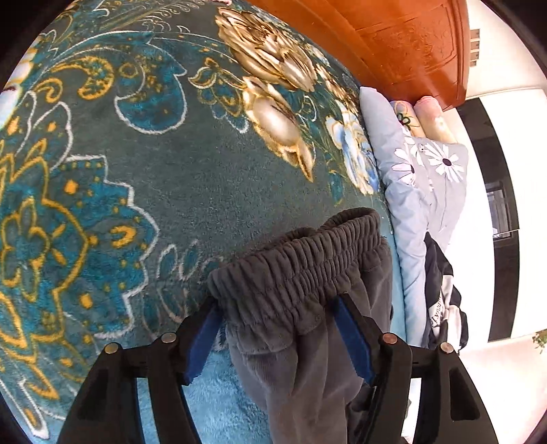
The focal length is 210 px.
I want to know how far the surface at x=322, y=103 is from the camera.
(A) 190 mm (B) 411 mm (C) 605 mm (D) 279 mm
(D) 279 mm

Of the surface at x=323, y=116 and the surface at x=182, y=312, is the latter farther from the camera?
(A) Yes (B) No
(B) No

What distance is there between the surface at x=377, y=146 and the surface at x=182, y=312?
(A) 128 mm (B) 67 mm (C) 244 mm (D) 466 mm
(D) 466 mm

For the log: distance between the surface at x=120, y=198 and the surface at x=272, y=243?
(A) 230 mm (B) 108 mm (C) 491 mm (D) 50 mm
(B) 108 mm

